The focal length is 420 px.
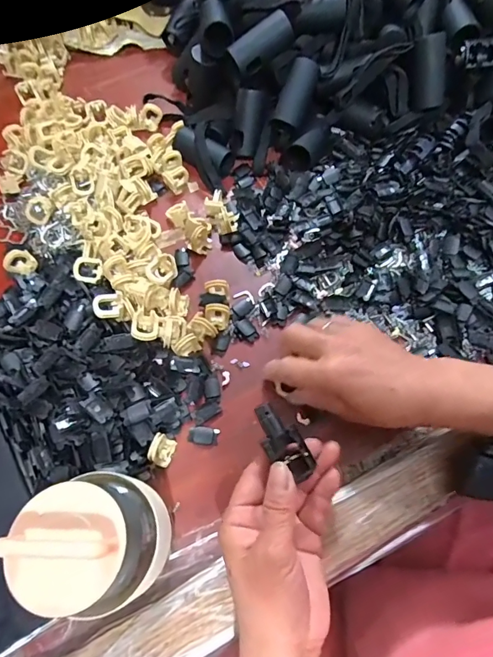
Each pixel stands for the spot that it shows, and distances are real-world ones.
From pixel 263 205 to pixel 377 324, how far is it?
161 mm

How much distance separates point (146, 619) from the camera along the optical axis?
11.01 inches

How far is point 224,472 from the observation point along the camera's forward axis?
13.02 inches

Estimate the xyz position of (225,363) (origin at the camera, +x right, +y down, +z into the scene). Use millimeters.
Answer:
(-18, 30, 365)

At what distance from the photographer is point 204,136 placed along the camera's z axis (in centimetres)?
42.0

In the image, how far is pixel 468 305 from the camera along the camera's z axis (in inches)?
14.35

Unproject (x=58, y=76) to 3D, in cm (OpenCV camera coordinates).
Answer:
(-21.9, -29.4, 49.2)

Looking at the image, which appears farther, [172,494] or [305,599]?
[172,494]

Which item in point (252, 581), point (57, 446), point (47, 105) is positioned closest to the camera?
point (252, 581)

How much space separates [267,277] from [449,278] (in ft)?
0.54

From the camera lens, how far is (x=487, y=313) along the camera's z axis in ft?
1.19

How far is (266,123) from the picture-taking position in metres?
0.43

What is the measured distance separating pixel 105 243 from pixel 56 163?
0.375ft

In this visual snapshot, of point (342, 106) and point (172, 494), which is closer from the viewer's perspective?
point (172, 494)

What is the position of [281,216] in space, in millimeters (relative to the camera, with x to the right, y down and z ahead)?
(34, -111, 417)

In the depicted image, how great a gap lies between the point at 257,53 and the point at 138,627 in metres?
0.47

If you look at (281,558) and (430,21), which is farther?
(430,21)

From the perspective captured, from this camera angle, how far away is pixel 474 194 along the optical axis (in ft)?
1.29

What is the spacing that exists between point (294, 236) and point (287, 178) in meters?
0.07

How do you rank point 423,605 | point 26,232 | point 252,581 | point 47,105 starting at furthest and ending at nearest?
point 47,105
point 26,232
point 423,605
point 252,581

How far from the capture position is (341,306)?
0.38 m

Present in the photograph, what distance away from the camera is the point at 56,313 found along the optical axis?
0.35 m

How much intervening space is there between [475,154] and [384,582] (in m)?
0.41
